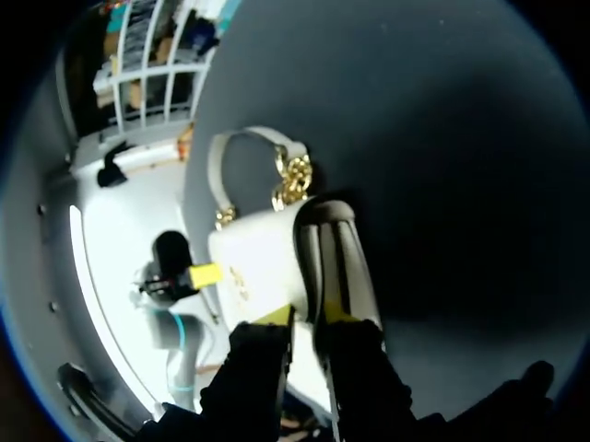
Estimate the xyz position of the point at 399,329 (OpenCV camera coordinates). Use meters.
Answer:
(0.059, 0.062, 0.100)

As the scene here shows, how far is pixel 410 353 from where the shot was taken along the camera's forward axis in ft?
0.315

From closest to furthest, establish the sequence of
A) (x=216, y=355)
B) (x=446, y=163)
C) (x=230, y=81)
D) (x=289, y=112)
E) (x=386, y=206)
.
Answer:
(x=446, y=163)
(x=386, y=206)
(x=289, y=112)
(x=230, y=81)
(x=216, y=355)

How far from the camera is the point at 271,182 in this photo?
6.28 inches

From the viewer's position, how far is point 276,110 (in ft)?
0.424

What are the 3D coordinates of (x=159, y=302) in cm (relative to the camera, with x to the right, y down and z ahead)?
(-27.4, 13.9, 27.8)

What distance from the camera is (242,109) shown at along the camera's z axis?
16.4 centimetres

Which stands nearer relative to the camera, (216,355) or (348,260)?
(348,260)

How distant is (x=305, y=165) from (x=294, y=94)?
2.10 inches

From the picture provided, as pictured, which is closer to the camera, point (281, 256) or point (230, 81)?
point (281, 256)

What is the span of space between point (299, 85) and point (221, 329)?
284.8 centimetres

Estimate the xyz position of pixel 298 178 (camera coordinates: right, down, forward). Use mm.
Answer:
(-4, -31, 118)

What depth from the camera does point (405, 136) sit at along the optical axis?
72 mm

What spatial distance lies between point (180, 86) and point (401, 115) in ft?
13.077

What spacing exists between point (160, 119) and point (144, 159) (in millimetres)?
904

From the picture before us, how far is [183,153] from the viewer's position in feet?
8.474

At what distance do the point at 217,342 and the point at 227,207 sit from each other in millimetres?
2648

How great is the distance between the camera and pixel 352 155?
9.6 cm

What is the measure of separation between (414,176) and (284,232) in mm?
70

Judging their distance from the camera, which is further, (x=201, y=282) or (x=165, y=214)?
(x=165, y=214)

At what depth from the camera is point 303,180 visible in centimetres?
11.9

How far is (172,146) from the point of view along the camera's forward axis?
2.463m

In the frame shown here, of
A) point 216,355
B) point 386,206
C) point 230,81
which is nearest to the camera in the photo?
point 386,206
